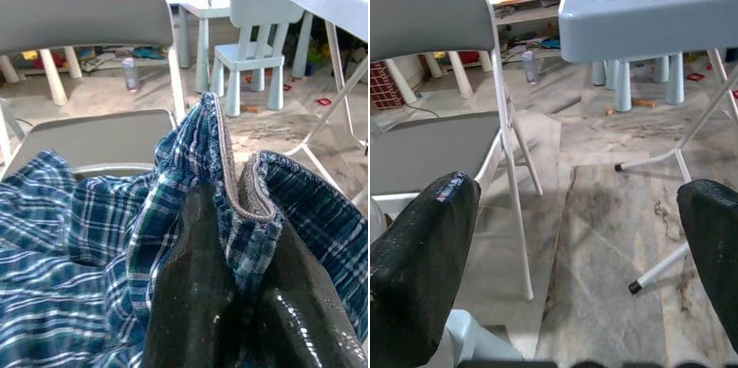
farther from viewpoint pixel (x=67, y=178) vs the plaid hem at (x=228, y=192) = Pixel (x=67, y=178).
camera range to pixel (x=136, y=272) = 109mm.
pixel (x=286, y=142)/pixel (x=41, y=315) farther from lens = Pixel (x=286, y=142).
pixel (x=146, y=227) z distance from camera = 108mm.
nearer the camera, pixel (x=156, y=251) or pixel (x=159, y=113) = Pixel (x=156, y=251).
the plaid hem at (x=228, y=192) / pixel (x=67, y=178) distance = 291mm.
